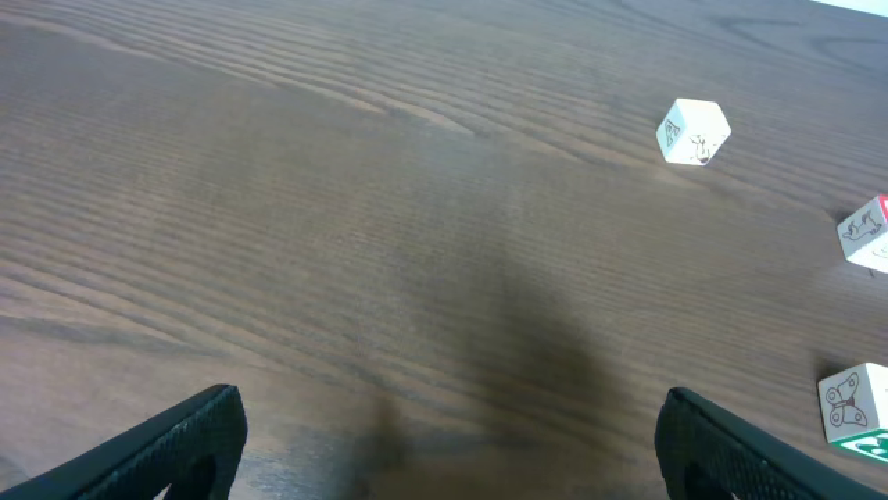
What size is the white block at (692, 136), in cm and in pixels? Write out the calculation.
Real size ≈ 4.0 cm
Edges: (690, 163), (697, 101)
Apparent size = sqrt((697 - 690)^2 + (163 - 101)^2) = 62 px
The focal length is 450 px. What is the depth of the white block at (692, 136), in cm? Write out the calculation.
Depth = focal length * real size / apparent size = 450 * 4.0 / 62 = 29.0 cm
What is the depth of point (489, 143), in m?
0.295
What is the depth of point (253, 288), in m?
0.218
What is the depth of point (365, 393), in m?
0.196
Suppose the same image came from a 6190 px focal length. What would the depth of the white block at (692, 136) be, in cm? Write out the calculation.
Depth = focal length * real size / apparent size = 6190 * 4.0 / 62 = 399.4 cm
